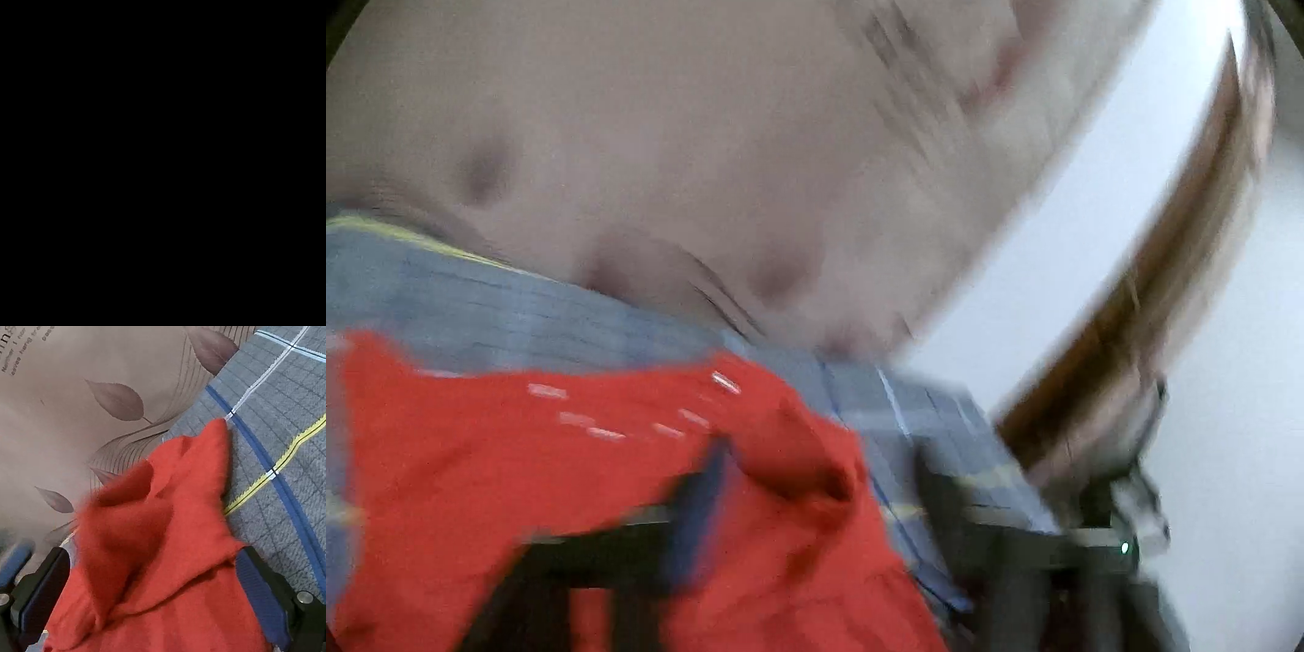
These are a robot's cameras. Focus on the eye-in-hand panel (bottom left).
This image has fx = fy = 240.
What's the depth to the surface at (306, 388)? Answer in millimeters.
Depth: 158 mm.
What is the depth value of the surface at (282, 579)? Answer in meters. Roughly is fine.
That's 0.08 m.
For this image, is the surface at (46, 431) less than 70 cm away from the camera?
Yes
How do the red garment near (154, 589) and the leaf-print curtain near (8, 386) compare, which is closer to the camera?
The red garment, I think.
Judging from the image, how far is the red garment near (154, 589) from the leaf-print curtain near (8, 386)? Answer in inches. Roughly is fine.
They're about 13 in apart.
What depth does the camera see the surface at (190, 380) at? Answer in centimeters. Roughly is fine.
About 31 cm from the camera.
